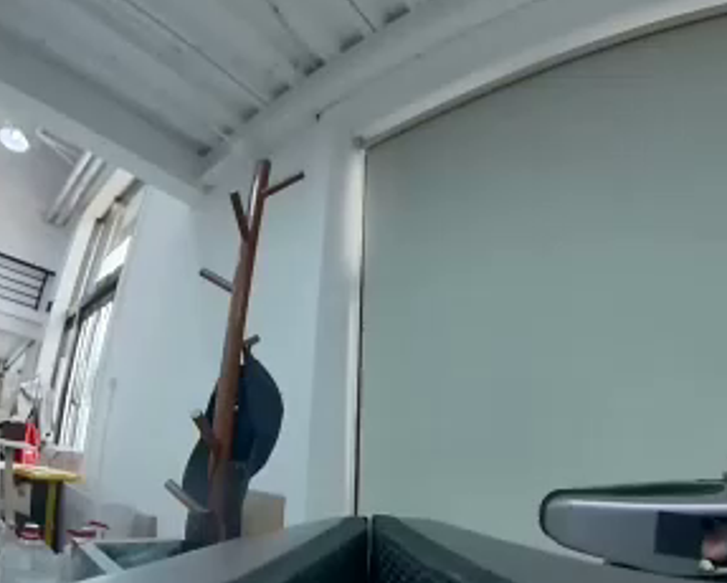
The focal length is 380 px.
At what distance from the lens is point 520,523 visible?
974 mm

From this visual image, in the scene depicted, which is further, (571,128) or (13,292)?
(13,292)

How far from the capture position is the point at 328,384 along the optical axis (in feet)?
4.448

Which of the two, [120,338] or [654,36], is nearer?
[654,36]

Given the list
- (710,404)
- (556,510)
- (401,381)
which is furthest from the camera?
(401,381)

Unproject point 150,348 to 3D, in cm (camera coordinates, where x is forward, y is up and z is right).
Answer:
(224.4, -34.3, -135.8)

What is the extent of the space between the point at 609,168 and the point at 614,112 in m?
0.265

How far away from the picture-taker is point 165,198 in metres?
3.028

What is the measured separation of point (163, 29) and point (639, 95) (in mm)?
2172

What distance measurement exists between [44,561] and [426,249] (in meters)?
2.070

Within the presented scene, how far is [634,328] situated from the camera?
987 millimetres

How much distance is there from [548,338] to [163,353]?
203.0 centimetres

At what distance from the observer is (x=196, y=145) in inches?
96.76

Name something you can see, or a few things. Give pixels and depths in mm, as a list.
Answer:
- coat stand [239, 335]: 666 mm
- umbrella [246, 422]: 608 mm

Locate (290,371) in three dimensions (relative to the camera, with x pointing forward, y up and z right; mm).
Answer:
(1384, -294, -274)

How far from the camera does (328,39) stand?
1804 millimetres

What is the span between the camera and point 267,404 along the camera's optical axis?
651 mm

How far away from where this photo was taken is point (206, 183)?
2.451m
